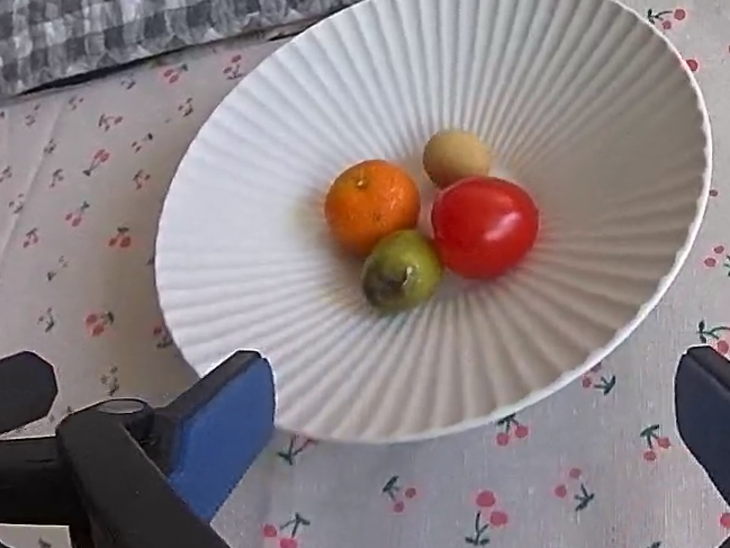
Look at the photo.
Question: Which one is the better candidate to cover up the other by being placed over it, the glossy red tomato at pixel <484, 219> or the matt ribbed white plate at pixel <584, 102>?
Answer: the matt ribbed white plate

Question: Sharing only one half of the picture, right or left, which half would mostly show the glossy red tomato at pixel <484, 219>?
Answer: right

